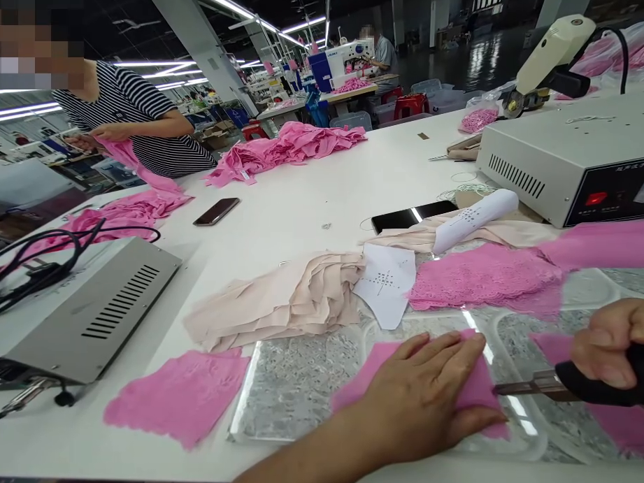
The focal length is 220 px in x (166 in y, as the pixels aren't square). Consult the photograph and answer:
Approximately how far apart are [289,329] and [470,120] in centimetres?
93.0

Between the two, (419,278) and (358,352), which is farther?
(419,278)

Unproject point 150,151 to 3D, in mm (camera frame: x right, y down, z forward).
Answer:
(-840, -595, 1220)

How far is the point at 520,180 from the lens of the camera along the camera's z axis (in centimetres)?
36.9

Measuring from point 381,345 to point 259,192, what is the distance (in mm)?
703

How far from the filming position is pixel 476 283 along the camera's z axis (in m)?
0.269

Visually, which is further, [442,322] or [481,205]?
[481,205]

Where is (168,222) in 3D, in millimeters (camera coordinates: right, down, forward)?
(-509, -84, 810)

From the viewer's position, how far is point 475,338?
0.645ft

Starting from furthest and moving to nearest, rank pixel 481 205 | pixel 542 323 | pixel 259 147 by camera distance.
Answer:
pixel 259 147, pixel 481 205, pixel 542 323

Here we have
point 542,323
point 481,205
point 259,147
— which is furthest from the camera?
point 259,147

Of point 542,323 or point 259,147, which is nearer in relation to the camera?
point 542,323

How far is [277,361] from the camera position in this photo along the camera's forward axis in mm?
283

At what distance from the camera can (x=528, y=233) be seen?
311 millimetres

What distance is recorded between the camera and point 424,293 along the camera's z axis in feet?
0.906

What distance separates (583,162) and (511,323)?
292mm

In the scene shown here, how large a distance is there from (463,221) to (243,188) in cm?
76.9

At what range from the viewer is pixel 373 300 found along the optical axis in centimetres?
30.1

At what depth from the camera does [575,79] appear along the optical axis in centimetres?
44.4

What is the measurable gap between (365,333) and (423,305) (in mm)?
89

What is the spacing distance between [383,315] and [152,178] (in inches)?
45.83

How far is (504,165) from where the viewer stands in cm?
40.1

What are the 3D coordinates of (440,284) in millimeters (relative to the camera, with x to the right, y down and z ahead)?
(164, 79, 283)
